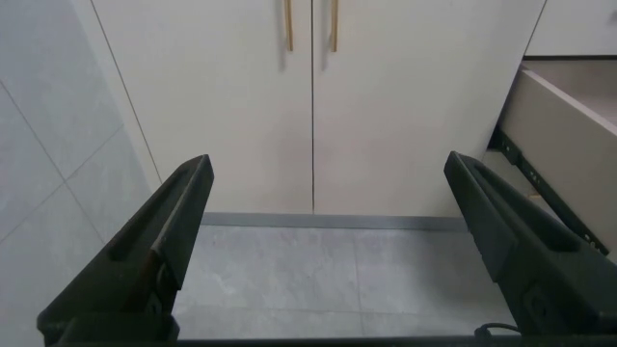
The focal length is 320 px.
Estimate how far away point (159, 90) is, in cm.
62.1
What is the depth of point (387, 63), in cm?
57.0
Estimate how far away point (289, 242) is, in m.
0.907
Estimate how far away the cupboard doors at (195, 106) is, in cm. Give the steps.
True span: about 36.2 cm
Opposite edges: (133, 106), (311, 106)
Span in pixels = 311 - 133 = 178 px
Distance = focal length * true span / span in pixels = 320 * 36.2 / 178 = 65.1 cm
